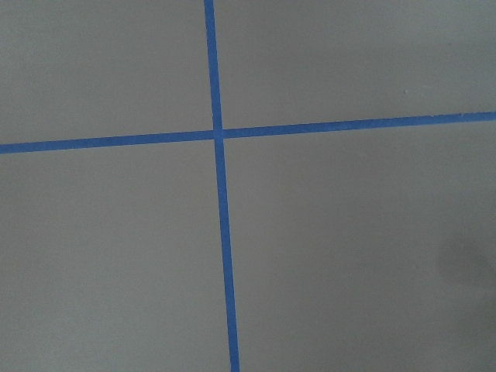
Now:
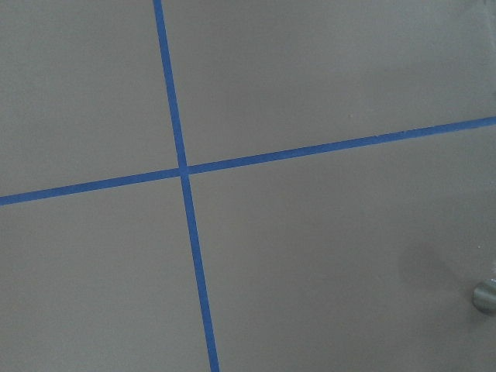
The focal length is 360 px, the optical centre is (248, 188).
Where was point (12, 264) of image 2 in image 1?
[26, 217]
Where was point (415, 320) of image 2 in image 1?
[448, 315]
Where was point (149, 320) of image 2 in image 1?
[169, 289]
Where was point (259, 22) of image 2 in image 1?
out of view
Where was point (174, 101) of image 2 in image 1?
[215, 55]
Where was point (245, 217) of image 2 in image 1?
[280, 190]
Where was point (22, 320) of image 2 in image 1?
[33, 277]
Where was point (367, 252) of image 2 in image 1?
[406, 240]
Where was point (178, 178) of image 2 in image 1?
[211, 141]
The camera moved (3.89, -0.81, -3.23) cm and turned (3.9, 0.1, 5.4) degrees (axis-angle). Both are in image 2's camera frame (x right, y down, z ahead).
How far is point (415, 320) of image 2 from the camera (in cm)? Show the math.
Match in image 1: (448, 315)
Lens distortion: small
With the camera's turn undone = (448, 315) rotated by (-3.9, -0.1, -5.4) degrees = (465, 323)
Disparity in x = 465 - 415 = 50 px
Pixels from centre = 465 - 248 = 217 px
Depth = (focal length * move right - pixels from centre * move ahead) / disparity = (360 * 3.89 - 217 * (-3.23)) / 50 = (1400.4 - (-700.91)) / 50 = 2101.31 / 50 = 42.0 cm
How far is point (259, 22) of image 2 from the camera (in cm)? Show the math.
Match in image 1: out of view, so can't triangulate
Depth: about 43.3 cm
